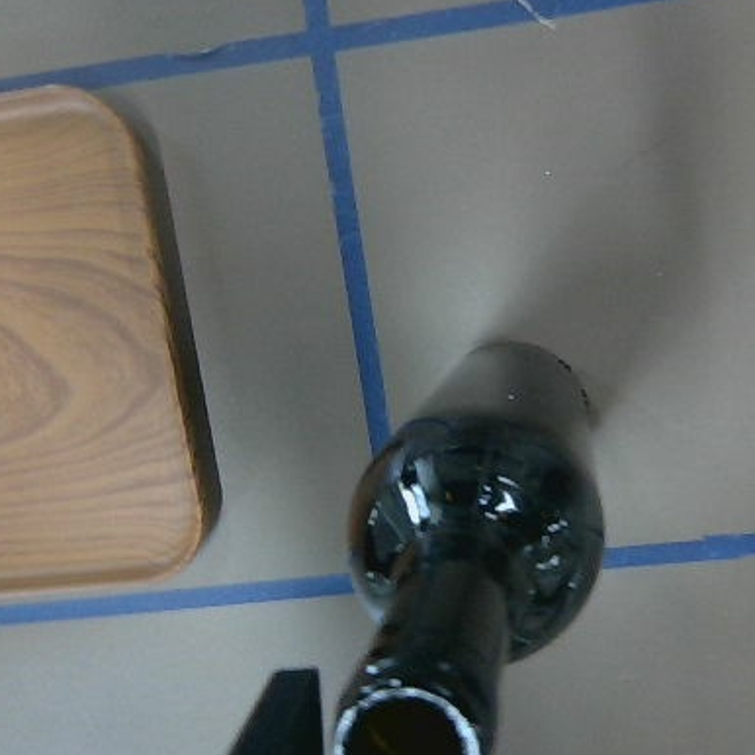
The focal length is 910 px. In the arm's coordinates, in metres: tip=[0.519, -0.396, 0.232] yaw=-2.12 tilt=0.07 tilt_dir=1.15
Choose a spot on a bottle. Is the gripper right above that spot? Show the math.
Bottle: pixel (476, 538)
Going straight down, the gripper lands at: (580, 528)
Offset right in the image ≈ -0.026 m
Offset up in the image ≈ 0.004 m
Image right, in the arm's axes = (cos(yaw), sin(yaw)) = (cos(-2.12), sin(-2.12)) = (-0.522, -0.853)
Image up, in the arm's axes = (-sin(yaw), cos(yaw)) = (0.853, -0.522)
Move = offset right × image right + offset up × image up = -0.026 × (-0.522, -0.853) + 0.004 × (0.853, -0.522) = (0.017, 0.020) m
Goal = tip + move = (0.519, -0.396) + (0.017, 0.020) = (0.536, -0.376) m
Distance to move = √(0.017² + 0.020²) = 0.026 m
Lined up (within 0.02 m)? 0.026 ≥ 0.02, so no
